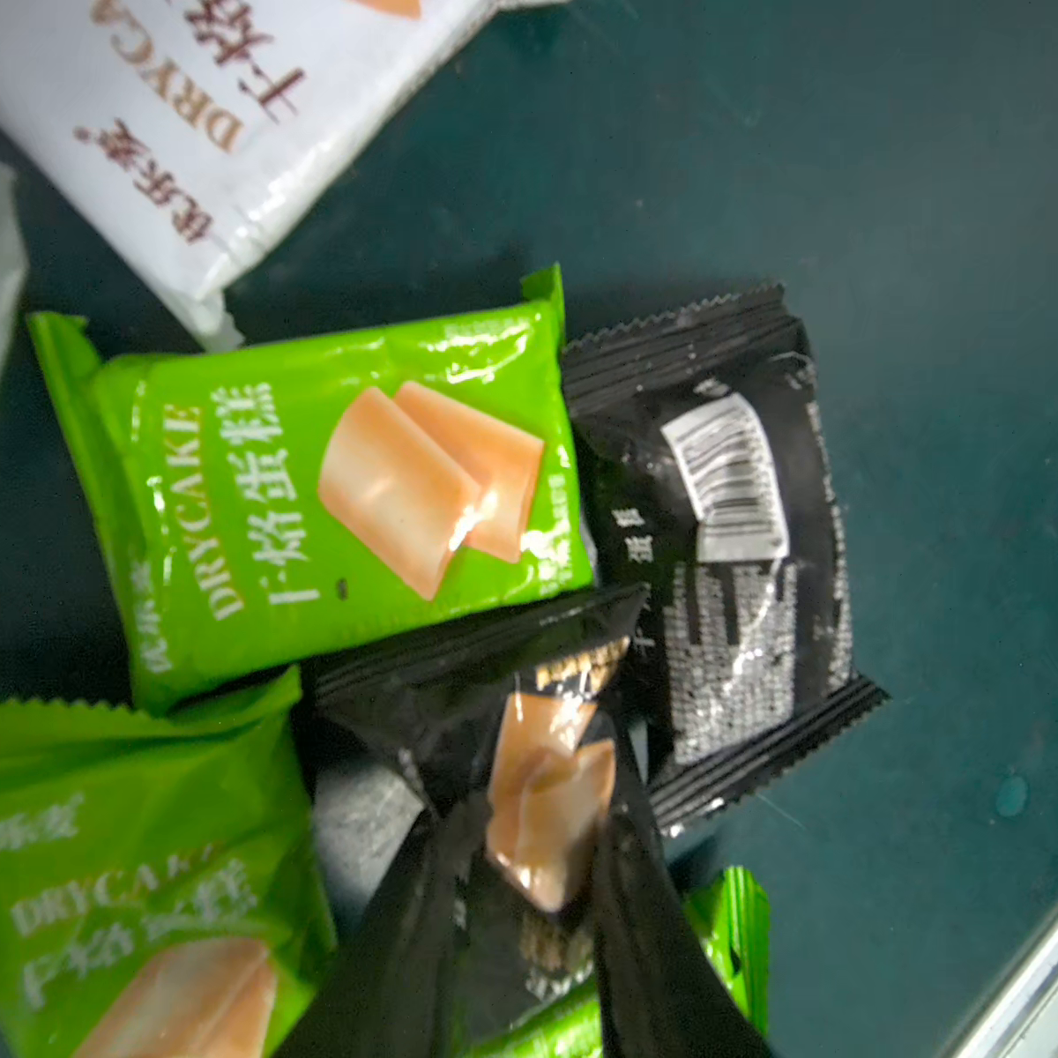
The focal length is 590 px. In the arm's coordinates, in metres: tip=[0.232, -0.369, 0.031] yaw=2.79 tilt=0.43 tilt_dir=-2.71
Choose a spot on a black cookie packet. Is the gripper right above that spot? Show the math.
Black cookie packet: pixel (552, 786)
Spot straight below the gripper: (530, 849)
Gap right in the image ~ 0.000 m
Gap up in the image ~ 0.015 m
Image right, in the arm's axes = (cos(yaw), sin(yaw)) = (cos(2.79), sin(2.79)) = (-0.939, 0.344)
Image up, in the arm's axes = (-sin(yaw), cos(yaw)) = (-0.344, -0.939)
Move = gap right * image right + gap up * image up = 0.000 * (-0.939, 0.344) + 0.015 * (-0.344, -0.939) = (-0.005, -0.014) m
Target = tip + move = (0.232, -0.369) + (-0.005, -0.014) = (0.227, -0.383) m
Length of the move = sqrt((-0.005)**2 + (-0.014)**2) = 0.015 m
Lined up (within 0.02 m)? 0.015 < 0.02, so yes
